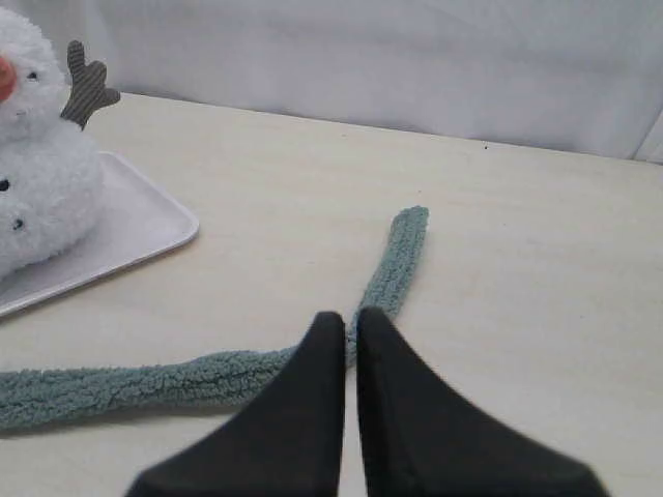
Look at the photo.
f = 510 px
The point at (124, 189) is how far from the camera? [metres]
~0.486 metres
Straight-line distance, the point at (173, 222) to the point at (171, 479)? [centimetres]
~41.9 centimetres
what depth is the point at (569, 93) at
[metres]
~0.646 metres
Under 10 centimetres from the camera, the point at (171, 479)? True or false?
true
